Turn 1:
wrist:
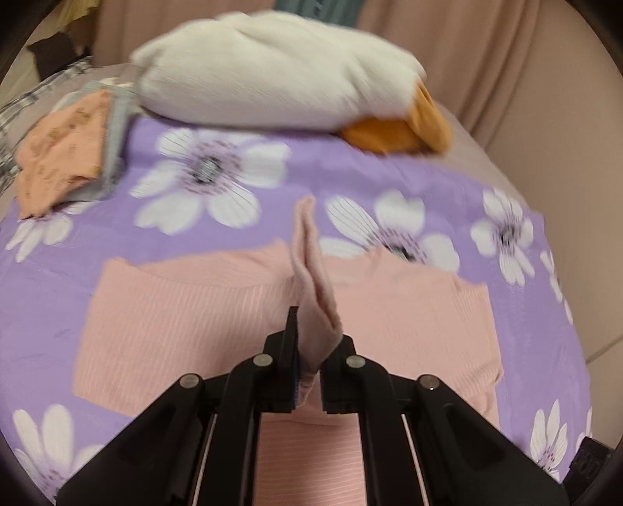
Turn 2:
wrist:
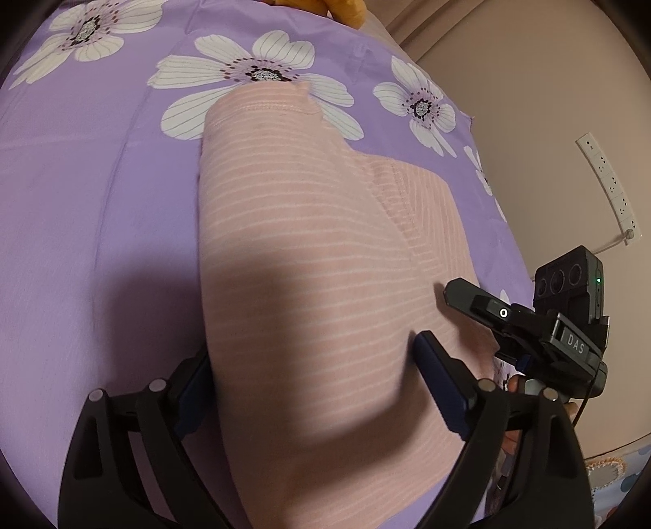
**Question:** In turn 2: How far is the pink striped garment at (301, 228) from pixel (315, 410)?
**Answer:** 6.6 centimeters

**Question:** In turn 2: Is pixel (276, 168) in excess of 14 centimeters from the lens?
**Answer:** No

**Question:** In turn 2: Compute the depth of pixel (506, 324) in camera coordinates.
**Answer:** 11.7 centimeters

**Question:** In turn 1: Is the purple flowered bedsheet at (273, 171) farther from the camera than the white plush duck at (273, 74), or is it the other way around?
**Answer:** The purple flowered bedsheet

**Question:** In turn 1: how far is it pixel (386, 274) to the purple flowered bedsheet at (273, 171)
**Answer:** 21.5 centimeters

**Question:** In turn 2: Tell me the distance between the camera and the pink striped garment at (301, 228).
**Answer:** 9.2 centimeters

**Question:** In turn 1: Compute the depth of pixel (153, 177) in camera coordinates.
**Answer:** 31.7 centimeters

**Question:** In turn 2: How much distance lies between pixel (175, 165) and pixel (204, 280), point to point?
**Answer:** 8.4 centimeters

